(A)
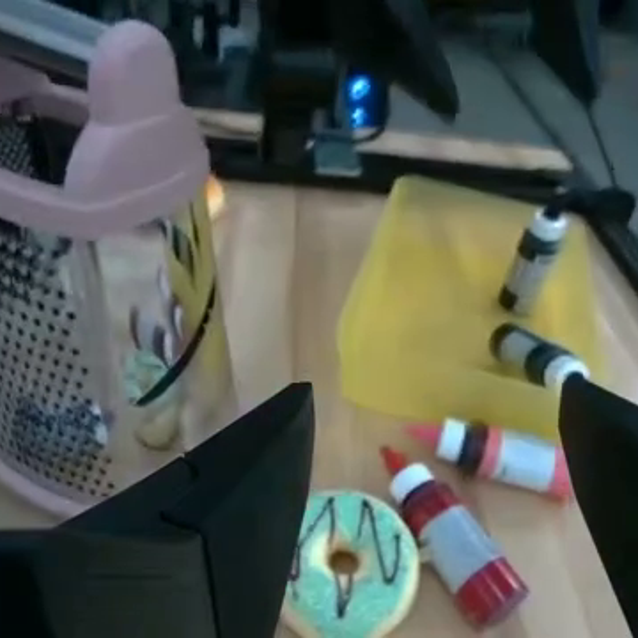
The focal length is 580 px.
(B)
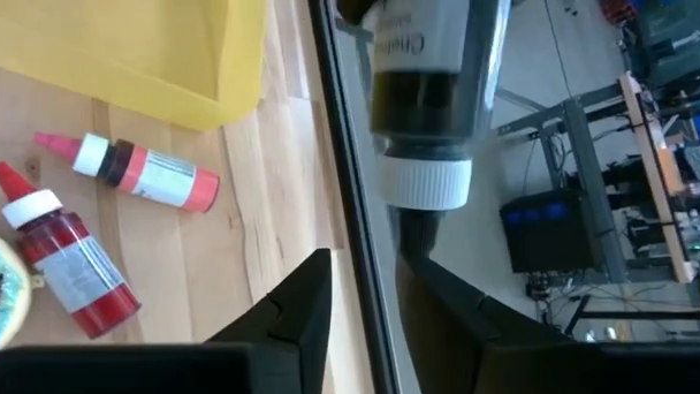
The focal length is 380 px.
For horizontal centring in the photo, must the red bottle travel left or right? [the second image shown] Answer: Right
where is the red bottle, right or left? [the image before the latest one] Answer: Right
